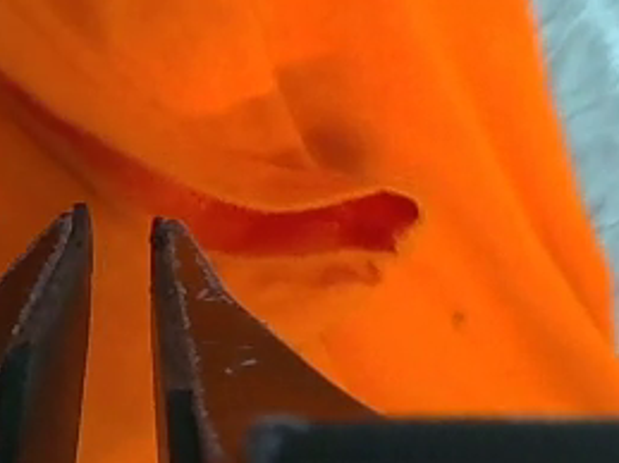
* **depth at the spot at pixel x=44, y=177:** 18 centimetres
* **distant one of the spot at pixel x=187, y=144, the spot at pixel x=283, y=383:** the spot at pixel x=187, y=144
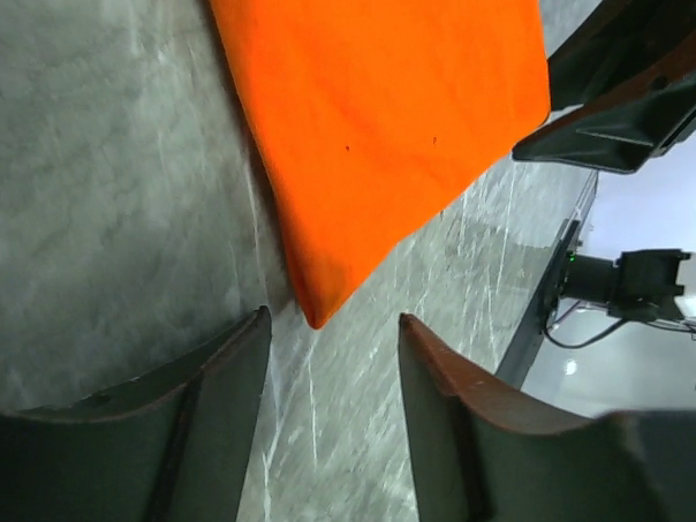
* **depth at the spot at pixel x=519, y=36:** 22 centimetres
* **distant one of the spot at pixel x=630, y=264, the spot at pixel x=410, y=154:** the spot at pixel x=630, y=264
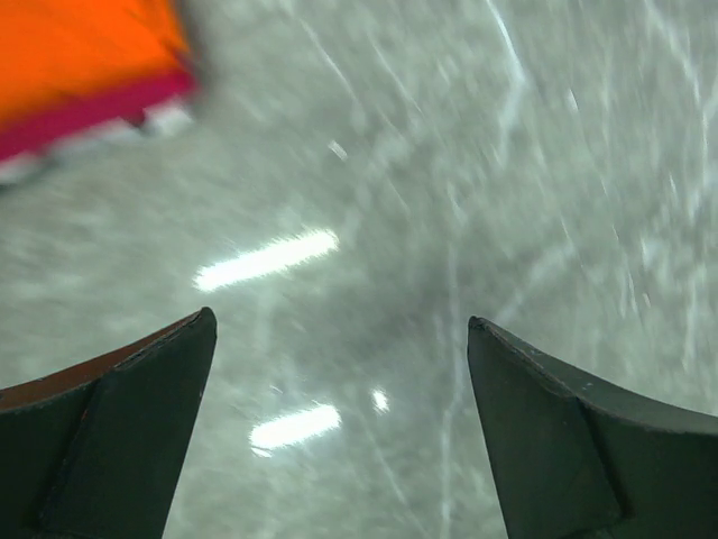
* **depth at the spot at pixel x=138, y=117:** 30 centimetres
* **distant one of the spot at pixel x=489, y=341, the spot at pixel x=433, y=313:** the spot at pixel x=433, y=313
